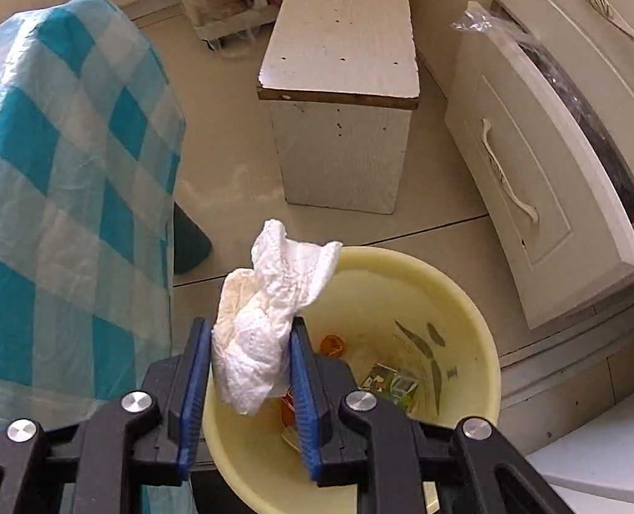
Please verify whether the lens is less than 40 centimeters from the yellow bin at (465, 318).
yes
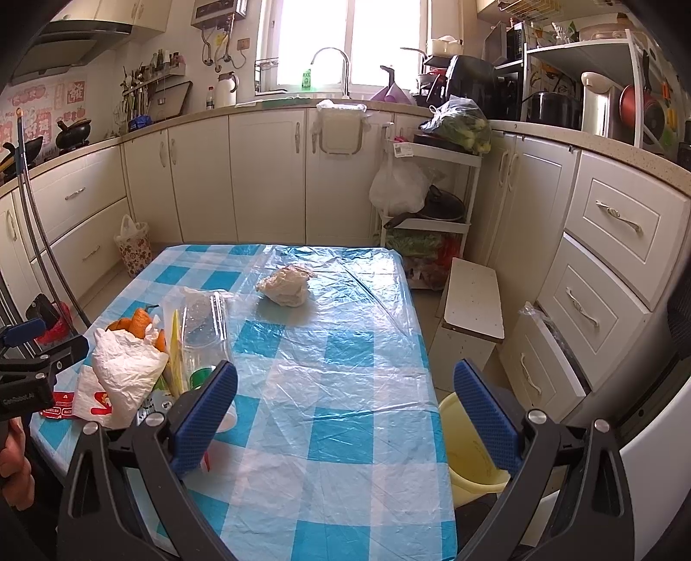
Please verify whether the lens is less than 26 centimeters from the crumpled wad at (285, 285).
no
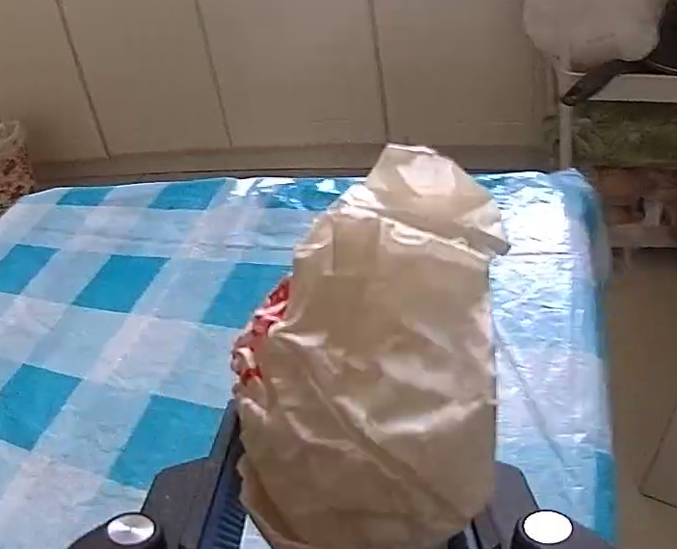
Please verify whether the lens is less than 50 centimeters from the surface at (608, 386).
yes
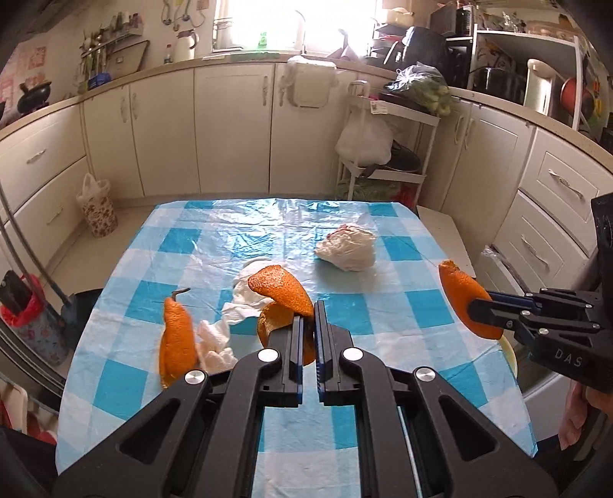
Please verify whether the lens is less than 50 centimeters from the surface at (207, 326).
yes
